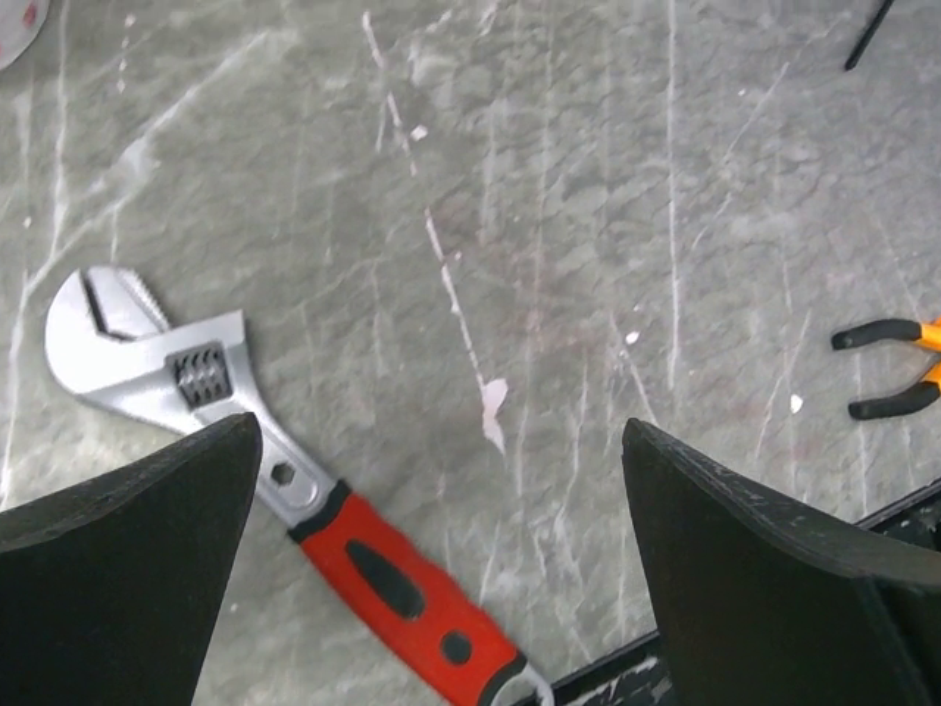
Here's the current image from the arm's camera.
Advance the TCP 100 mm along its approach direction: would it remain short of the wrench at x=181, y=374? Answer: No
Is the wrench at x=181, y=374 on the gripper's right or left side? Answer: Left
